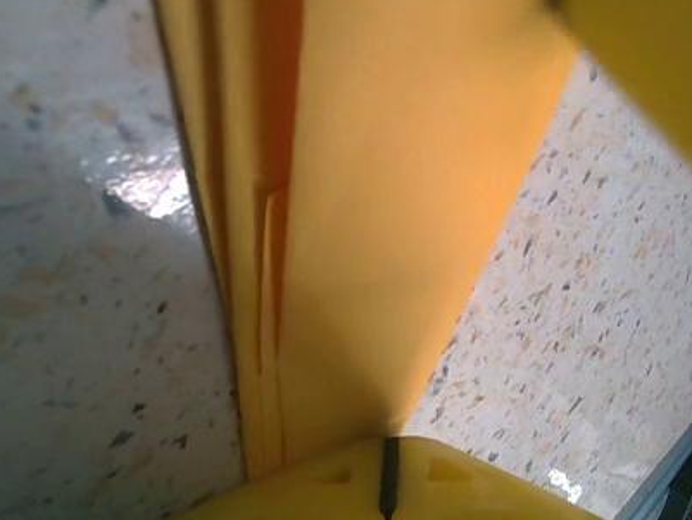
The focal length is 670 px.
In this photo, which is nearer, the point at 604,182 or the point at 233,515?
the point at 233,515

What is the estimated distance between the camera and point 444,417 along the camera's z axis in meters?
0.11

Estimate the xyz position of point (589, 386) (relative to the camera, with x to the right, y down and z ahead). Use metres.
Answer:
(0.057, 0.029, 0.155)

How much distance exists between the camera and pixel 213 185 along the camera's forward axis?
5.5 cm

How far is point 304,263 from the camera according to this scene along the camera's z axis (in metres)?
0.06

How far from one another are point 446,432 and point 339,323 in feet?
0.16

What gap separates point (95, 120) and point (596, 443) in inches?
6.64

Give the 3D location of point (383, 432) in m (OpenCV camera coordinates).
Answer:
(0.005, 0.023, 0.092)

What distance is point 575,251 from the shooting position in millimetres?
117

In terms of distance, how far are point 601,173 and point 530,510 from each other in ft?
0.20

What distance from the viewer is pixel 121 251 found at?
54 mm

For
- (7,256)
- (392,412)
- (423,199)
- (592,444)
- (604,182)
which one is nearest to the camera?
(7,256)

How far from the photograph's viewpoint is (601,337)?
0.480 feet

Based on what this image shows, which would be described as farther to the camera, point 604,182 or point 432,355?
point 604,182

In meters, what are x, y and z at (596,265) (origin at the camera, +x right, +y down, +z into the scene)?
(0.048, 0.001, 0.126)

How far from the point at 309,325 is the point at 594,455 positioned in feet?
0.47

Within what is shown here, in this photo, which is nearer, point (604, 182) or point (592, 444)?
point (604, 182)

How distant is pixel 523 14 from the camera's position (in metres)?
0.06

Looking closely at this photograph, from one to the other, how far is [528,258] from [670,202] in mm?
58

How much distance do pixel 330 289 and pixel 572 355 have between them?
86 mm

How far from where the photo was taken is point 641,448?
22.3 cm

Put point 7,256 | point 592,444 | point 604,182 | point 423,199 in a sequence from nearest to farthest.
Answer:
point 7,256 → point 423,199 → point 604,182 → point 592,444

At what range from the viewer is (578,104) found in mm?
95
